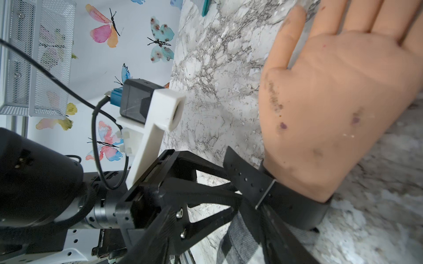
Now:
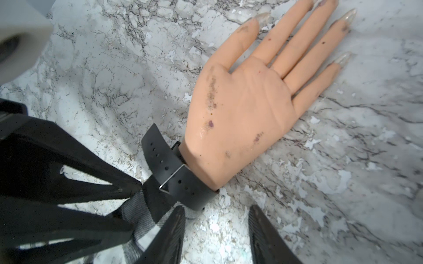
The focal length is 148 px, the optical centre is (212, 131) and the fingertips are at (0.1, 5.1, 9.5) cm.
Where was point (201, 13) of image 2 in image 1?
[248, 38]
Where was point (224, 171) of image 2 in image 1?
[322, 173]
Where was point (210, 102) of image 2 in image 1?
[275, 105]
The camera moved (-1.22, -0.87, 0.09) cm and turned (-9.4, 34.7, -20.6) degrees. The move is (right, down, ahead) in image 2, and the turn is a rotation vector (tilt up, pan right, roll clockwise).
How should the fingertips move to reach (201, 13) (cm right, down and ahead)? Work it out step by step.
Same point in image 1: (248, 38)
Lens distortion: small
With the camera's turn undone = (248, 38) rotated by (9.4, -34.7, 20.6) degrees = (195, 8)
Parallax in x = 195 − 201 = -6 px, too small to triangulate
Depth by eye ≈ 20.1 cm
Right of the camera ≈ -1.5 cm
Down from the camera ≈ -14.9 cm
From the fingertips = (right, down, depth) − fingertips = (-1.5, -14.9, 20.1) − (0.1, 5.1, 9.5) = (-1.6, -20.0, 10.6) cm
Between the fingers? no
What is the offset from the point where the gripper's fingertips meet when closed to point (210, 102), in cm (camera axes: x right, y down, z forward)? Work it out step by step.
Same point in image 1: (275, 105)
Lens distortion: small
With the camera's turn undone = (275, 105) rotated by (9.4, -34.7, 20.6) degrees = (193, 89)
Parallax in x = 193 − 210 = -17 px
Pixels from centre = 193 − 212 = -19 px
Depth = (focal length × move right − pixels from centre × move ahead) / parallax = (148 × (-1.22) − (-19) × 0.09) / (-17) = (-180.56 − (-1.71)) / (-17) = -178.85 / (-17) = 10.5 cm
Right of the camera ≈ -0.1 cm
Down from the camera ≈ -1.9 cm
From the fingertips = (right, down, depth) − fingertips = (-0.1, -1.9, 10.5) − (0.1, 5.1, 9.5) = (-0.2, -7.0, 1.0) cm
Between the fingers? no
